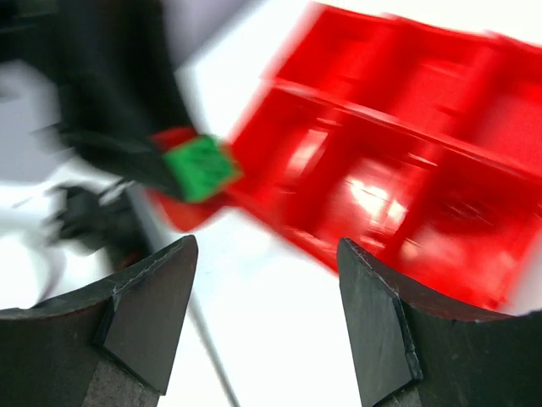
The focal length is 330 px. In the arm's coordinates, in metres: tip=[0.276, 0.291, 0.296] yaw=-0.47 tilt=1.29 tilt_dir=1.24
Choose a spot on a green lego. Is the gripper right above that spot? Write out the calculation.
Green lego: pixel (200, 164)
Going straight down, the gripper lands at: (373, 300)
Error right in the image ~ -0.052 m
Error up in the image ~ 0.056 m
Image right, in the arm's axes = (cos(yaw), sin(yaw)) = (cos(-0.47), sin(-0.47)) = (0.892, -0.453)
Image up, in the arm's axes = (-sin(yaw), cos(yaw)) = (0.453, 0.892)
Move = error right * image right + error up * image up = -0.052 * (0.892, -0.453) + 0.056 * (0.453, 0.892) = (-0.021, 0.074) m
Goal = tip + move = (0.276, 0.291) + (-0.021, 0.074) = (0.255, 0.365) m
Distance to move = sqrt((-0.021)**2 + 0.074**2) = 0.077 m
Lined up (within 0.02 m)? 0.077 >= 0.02, so no
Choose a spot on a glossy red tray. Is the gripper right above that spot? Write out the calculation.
Glossy red tray: pixel (388, 137)
Going straight down, the gripper lands at: (373, 300)
Error right in the image ~ 0.043 m
Error up in the image ~ 0.170 m
Image right, in the arm's axes = (cos(yaw), sin(yaw)) = (cos(-0.47), sin(-0.47)) = (0.892, -0.453)
Image up, in the arm's axes = (-sin(yaw), cos(yaw)) = (0.453, 0.892)
Move = error right * image right + error up * image up = 0.043 * (0.892, -0.453) + 0.170 * (0.453, 0.892) = (0.115, 0.132) m
Goal = tip + move = (0.276, 0.291) + (0.115, 0.132) = (0.391, 0.423) m
Distance to move = sqrt(0.115**2 + 0.132**2) = 0.175 m
Lined up (within 0.02 m)? 0.175 >= 0.02, so no
